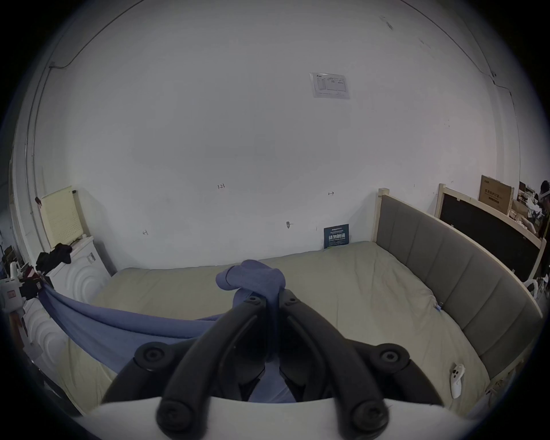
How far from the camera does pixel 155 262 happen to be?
960mm

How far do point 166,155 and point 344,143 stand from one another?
99.2cm

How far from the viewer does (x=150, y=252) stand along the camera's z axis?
3.056ft

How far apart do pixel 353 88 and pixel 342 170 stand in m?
0.518

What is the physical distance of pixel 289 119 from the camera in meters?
0.731

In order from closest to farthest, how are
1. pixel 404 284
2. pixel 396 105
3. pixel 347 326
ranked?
pixel 347 326
pixel 404 284
pixel 396 105

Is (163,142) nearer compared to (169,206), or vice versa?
(163,142)

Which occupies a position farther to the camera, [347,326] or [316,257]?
[316,257]

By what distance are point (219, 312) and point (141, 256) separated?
846 mm

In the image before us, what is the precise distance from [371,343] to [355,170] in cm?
86.0

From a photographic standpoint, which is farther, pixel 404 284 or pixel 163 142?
pixel 163 142

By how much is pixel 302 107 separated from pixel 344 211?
2.130 feet

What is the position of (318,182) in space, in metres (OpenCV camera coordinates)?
(0.240, -0.211, 0.864)

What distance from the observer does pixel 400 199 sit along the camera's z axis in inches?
36.61

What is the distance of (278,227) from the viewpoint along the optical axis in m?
0.939

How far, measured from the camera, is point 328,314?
533mm

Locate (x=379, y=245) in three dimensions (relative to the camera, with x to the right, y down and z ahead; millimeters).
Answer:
(649, 153, 869)

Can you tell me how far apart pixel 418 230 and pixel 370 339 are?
51.3 centimetres

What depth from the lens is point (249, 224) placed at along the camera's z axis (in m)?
0.917

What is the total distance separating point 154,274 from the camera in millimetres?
861

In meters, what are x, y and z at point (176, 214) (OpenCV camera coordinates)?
(-0.586, -0.032, 0.858)

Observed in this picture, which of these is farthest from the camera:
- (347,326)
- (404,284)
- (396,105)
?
(396,105)

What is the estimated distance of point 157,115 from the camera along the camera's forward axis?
0.637 metres
